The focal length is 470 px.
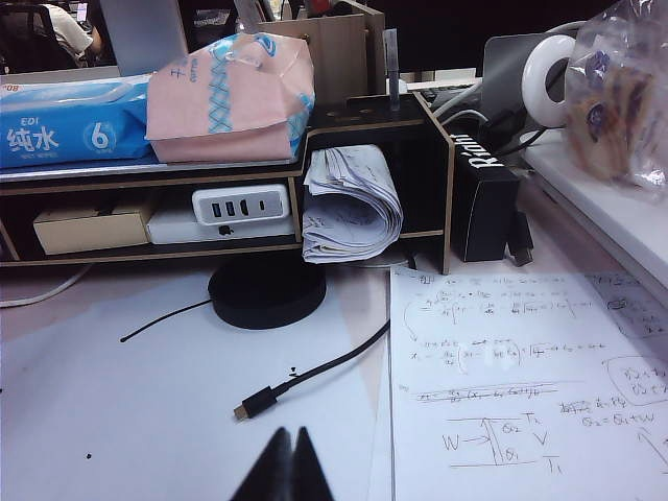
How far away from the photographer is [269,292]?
0.385m

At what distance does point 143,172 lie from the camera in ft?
1.238

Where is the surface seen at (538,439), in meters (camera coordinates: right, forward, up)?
(0.112, 0.270, -0.108)

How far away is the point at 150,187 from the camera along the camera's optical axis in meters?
0.436

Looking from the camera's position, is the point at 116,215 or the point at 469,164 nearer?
the point at 116,215

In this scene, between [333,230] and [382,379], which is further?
[333,230]

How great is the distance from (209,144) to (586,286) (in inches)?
12.78

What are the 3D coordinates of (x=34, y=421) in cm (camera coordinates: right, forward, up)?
(-19.6, 30.6, -11.1)

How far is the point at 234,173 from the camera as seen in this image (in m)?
0.376

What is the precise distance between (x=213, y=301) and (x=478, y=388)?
0.215 meters

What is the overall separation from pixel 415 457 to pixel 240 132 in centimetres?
24.6

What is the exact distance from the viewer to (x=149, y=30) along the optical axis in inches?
18.27

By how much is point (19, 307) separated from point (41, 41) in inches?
141.79

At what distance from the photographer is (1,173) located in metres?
0.378

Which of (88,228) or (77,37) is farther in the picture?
(77,37)

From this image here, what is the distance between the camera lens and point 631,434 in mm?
269

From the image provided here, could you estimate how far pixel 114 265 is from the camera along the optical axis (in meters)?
0.479

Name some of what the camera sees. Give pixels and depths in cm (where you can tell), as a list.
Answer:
- pink packet (233, 96): 35.6 cm
- black USB cable (313, 376)
- black round disc (266, 294): 38.4 cm
- dark shelf (433, 177): 43.6 cm
- white charger (240, 206): 39.0 cm
- blue wipes pack (68, 120): 36.5 cm
